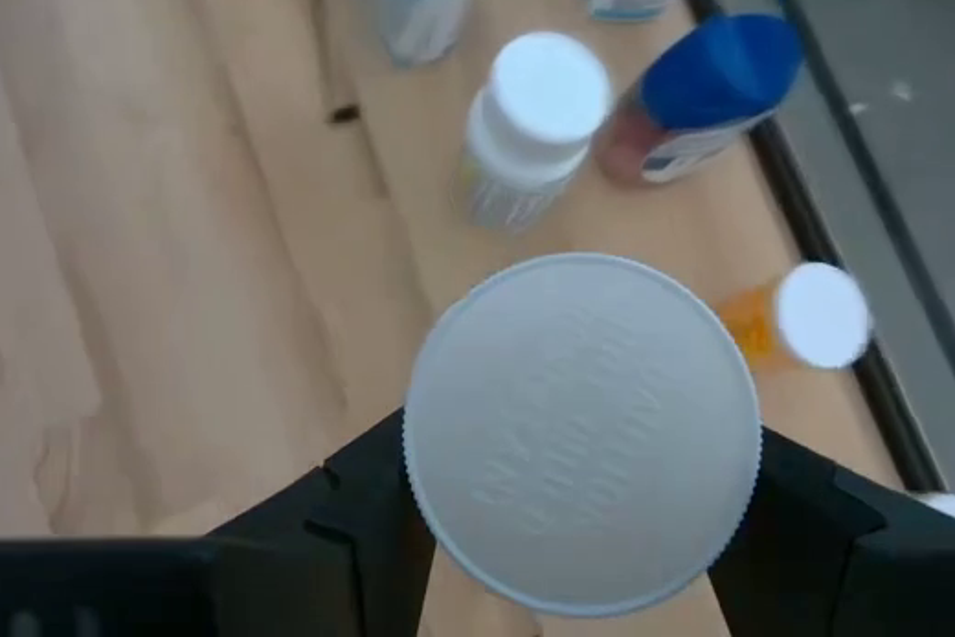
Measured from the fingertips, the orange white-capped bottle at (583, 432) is 3.5 centimetres away.
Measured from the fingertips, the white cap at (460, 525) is 4.1 centimetres away.
